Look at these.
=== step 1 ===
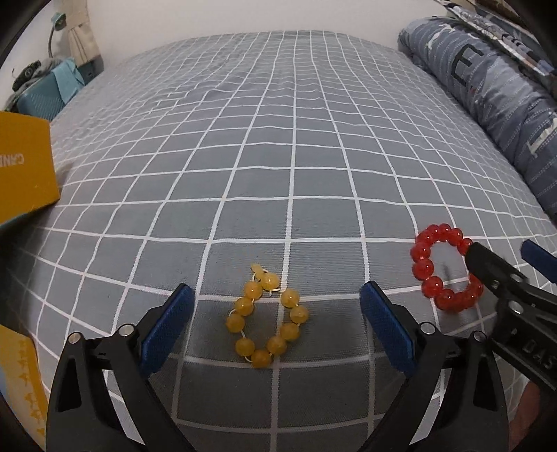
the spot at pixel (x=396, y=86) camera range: 37.2 centimeters
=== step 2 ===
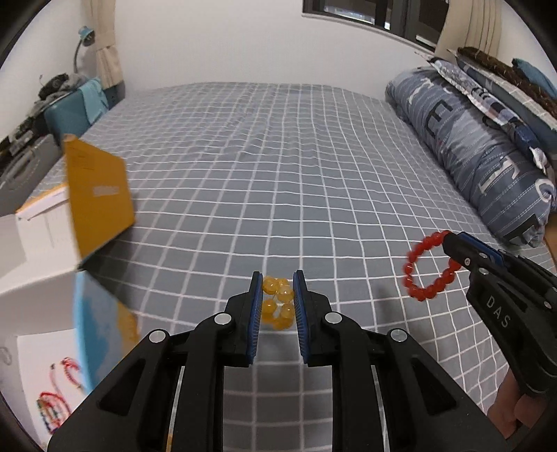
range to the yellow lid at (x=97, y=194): 18.0 centimeters
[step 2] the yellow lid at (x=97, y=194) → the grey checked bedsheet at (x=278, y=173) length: 34.9 centimeters
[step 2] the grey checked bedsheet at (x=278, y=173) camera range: 44.8 centimeters
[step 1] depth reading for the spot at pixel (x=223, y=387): 8.1 centimeters
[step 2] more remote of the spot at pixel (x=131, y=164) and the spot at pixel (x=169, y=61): the spot at pixel (x=169, y=61)
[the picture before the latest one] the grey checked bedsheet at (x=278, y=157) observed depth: 18.6 centimeters
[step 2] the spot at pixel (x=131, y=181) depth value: 40.8 centimeters
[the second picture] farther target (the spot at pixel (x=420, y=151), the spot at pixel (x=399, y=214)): the spot at pixel (x=420, y=151)
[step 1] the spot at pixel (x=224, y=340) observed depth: 9.6 centimeters
